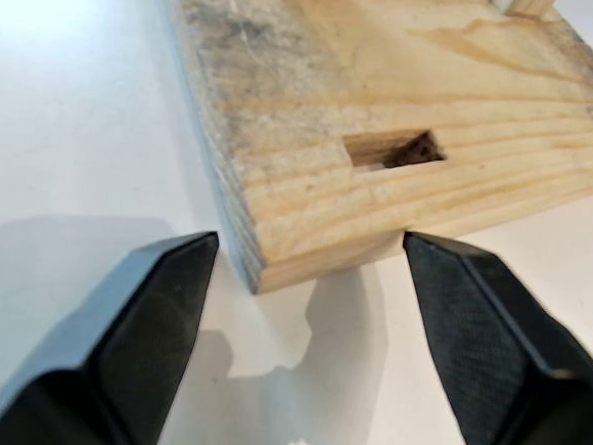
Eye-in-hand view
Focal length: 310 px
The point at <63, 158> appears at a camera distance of 4 inches.
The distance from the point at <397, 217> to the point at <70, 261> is 4 inches.
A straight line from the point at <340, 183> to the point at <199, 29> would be 3 inches long.
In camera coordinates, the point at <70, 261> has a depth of 4 inches.
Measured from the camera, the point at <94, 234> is 4 inches away.
